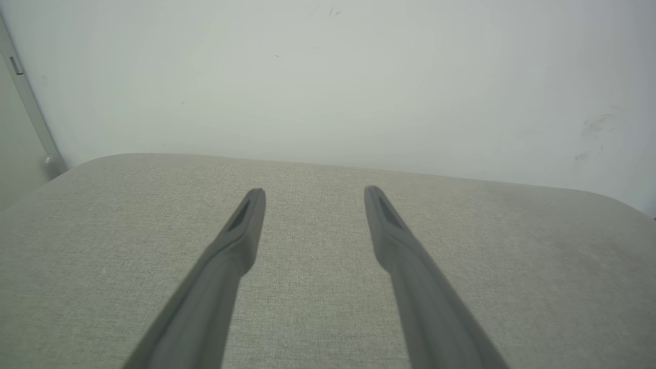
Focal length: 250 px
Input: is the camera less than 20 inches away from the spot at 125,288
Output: yes
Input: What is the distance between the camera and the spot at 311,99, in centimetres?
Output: The spot at 311,99 sits about 57.6 centimetres away.
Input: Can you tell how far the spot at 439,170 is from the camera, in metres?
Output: Roughly 0.686 metres.
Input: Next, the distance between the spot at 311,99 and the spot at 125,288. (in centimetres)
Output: About 47.5 centimetres.
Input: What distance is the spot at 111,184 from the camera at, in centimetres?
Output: About 34.7 centimetres.
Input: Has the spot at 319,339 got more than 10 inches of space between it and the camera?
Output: no
